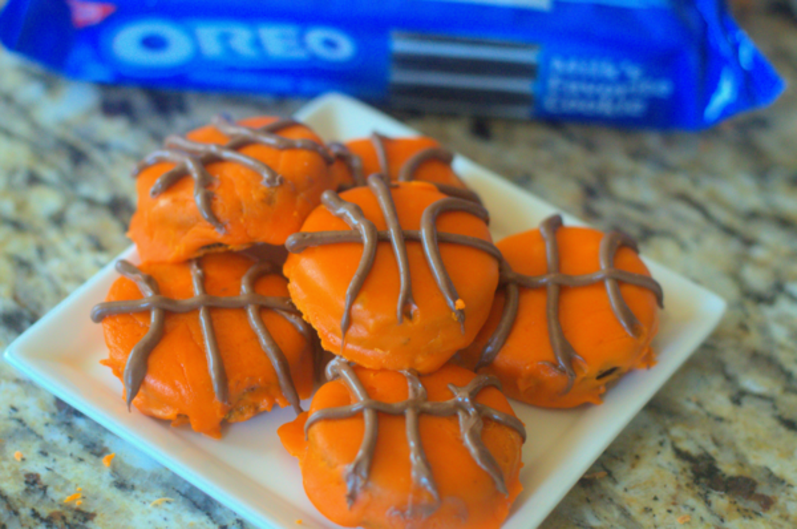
| the point at column 60, row 219 ↔ the orange basketball cookie near column 206, row 340 distance | 3.7 in |
| the point at column 148, row 379 ↔ the point at column 233, row 186 distance | 1.9 in |
| farther from viewpoint the point at column 60, row 219 vs the orange basketball cookie near column 206, row 340 | the point at column 60, row 219 |
| camera depth of the point at column 148, row 379 | 9.1 in |
| estimated depth of the point at column 233, row 186 | 9.4 in |
| the point at column 195, row 12 camera range | 12.5 in |
